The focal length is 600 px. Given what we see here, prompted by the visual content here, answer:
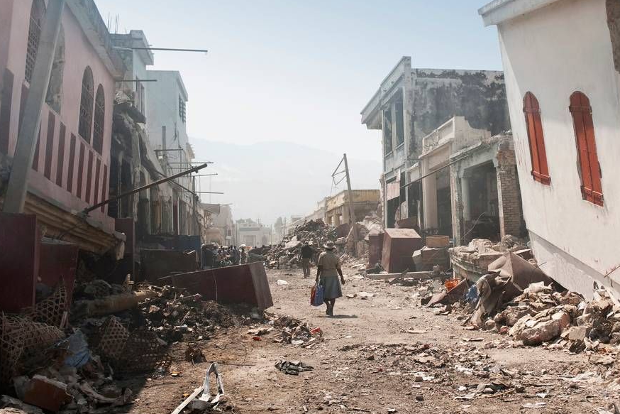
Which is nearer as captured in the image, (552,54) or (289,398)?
(289,398)

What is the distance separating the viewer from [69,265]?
26.3ft

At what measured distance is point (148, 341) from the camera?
727 centimetres

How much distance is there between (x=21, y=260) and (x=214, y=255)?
1724 centimetres

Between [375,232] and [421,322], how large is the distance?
13294 millimetres

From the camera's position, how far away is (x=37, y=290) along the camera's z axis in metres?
7.05

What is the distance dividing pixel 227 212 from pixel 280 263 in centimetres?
4337

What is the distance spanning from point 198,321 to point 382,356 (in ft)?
10.5

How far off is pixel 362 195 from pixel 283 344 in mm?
29935

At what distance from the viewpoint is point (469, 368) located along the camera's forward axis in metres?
6.66

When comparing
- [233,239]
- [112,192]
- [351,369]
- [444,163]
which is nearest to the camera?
[351,369]

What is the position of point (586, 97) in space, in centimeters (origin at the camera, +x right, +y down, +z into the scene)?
(395, -156, 830)

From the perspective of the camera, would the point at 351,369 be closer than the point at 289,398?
No

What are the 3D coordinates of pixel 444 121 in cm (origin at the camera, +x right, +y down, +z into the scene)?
(586, -370, 2578)

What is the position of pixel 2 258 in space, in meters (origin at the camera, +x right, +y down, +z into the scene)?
(-2.80, 0.46, 5.79)

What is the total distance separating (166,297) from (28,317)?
4.45m

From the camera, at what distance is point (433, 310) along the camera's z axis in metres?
12.2

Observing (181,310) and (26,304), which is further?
(181,310)

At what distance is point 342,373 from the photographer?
6.85 metres

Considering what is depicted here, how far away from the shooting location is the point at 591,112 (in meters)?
8.19

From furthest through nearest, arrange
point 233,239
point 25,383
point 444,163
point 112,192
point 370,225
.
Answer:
point 233,239, point 370,225, point 444,163, point 112,192, point 25,383

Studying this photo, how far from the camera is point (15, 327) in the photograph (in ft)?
18.3

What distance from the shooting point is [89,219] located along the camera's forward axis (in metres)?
10.4
